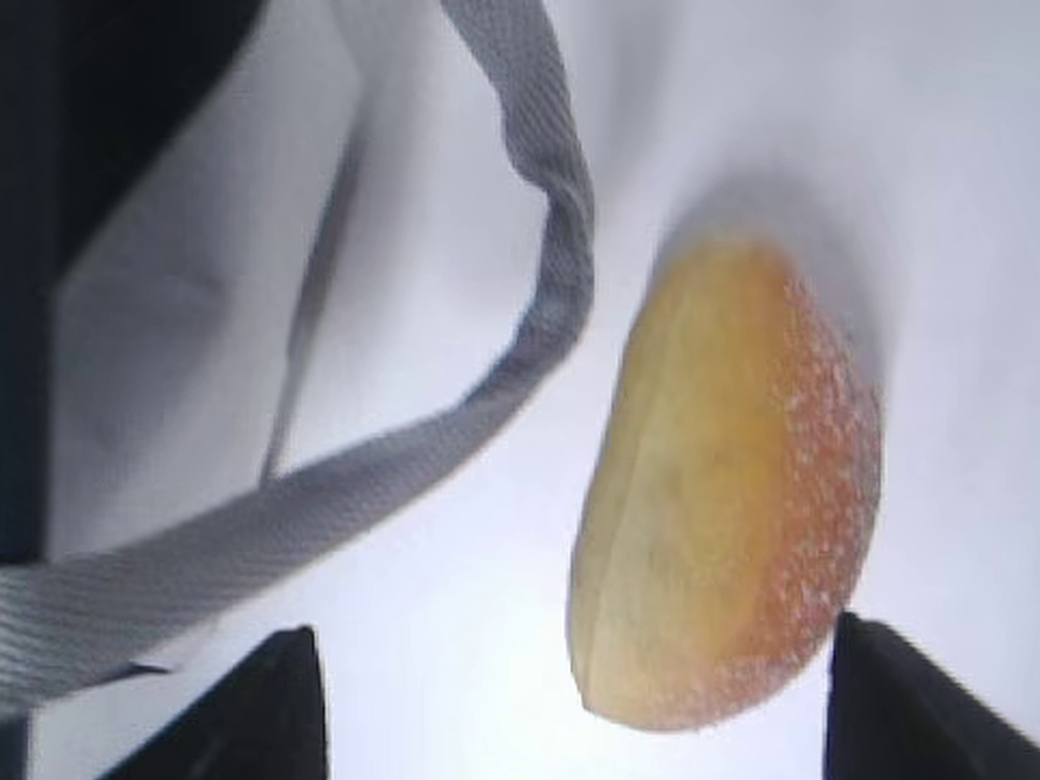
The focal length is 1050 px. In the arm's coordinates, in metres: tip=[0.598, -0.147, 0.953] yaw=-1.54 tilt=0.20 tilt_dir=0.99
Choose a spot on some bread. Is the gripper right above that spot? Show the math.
Bread: at (728, 485)
Where the gripper would land: (645, 452)
Error right in the picture ≈ 0.018 m
Error up in the picture ≈ -0.006 m
Picture right, in the arm's axes = (cos(yaw), sin(yaw)) = (cos(-1.54), sin(-1.54)) = (0.031, -1.000)
Picture up, in the arm's axes = (-sin(yaw), cos(yaw)) = (1.000, 0.031)
Move = error right × picture right + error up × picture up = 0.018 × (0.031, -1.000) + (-0.006) × (1.000, 0.031) = (-0.005, -0.018) m
Target = tip + move = (0.598, -0.147) + (-0.005, -0.018) = (0.593, -0.165) m
Distance to move = √((-0.005)² + (-0.018)²) = 0.019 m
Lined up (within 0.02 m)? 0.019 < 0.02, so yes
